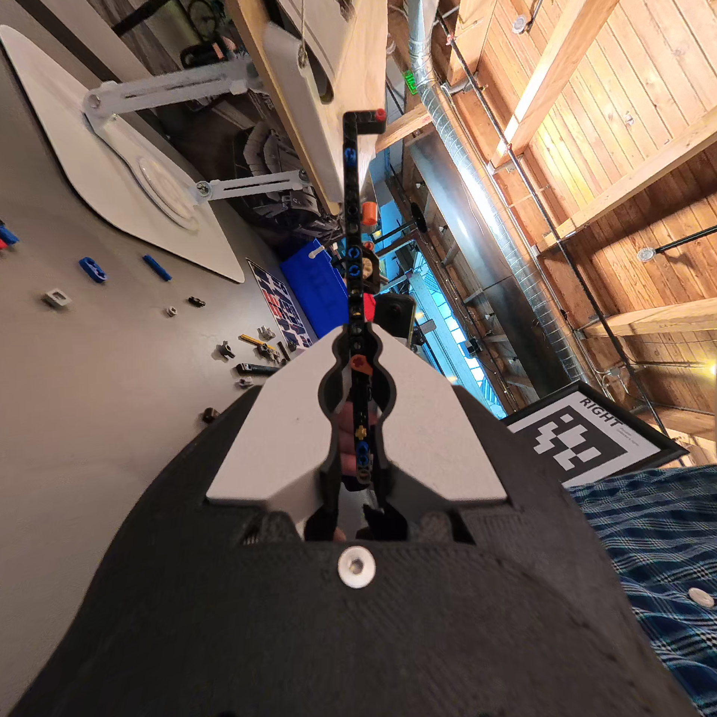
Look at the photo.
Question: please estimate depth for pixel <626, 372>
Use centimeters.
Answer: 374.1cm

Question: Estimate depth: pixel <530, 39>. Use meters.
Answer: 3.014m

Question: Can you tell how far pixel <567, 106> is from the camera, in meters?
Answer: 3.011m

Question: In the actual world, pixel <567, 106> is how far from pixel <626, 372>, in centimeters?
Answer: 305.6cm

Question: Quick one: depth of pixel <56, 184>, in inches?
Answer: 7.7in

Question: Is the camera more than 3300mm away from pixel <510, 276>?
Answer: yes

